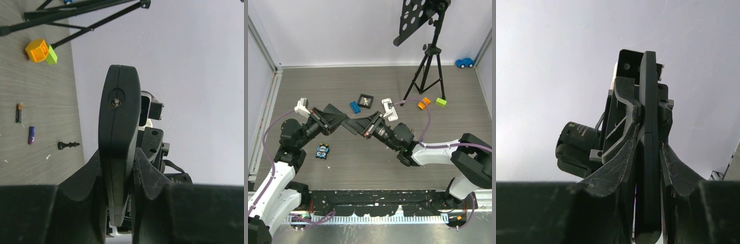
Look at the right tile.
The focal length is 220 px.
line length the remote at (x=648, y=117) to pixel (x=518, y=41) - 63.1 centimeters
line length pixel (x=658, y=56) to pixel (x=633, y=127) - 50.0 centimeters
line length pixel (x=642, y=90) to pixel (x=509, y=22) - 62.0 centimeters
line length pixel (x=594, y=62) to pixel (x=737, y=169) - 47.9 centimeters
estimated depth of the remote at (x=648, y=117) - 14.2 centimeters
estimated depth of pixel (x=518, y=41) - 65.7 centimeters
